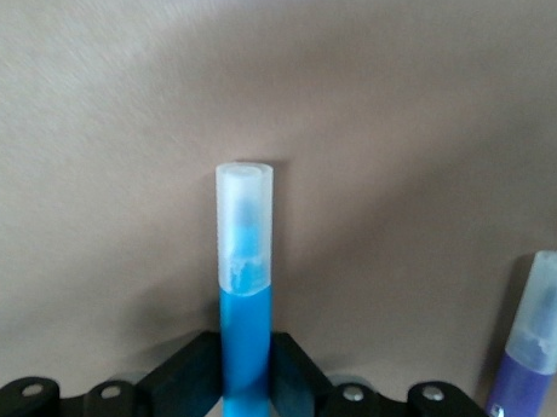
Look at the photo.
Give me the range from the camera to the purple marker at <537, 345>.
146 mm
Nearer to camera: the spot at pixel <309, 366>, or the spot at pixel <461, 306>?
The spot at pixel <309, 366>
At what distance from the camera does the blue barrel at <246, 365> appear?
144 mm
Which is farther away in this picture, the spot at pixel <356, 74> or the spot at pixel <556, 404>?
The spot at pixel <556, 404>
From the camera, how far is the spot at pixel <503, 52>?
128 mm
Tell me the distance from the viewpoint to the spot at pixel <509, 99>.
132 mm
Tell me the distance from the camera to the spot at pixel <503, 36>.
127 mm
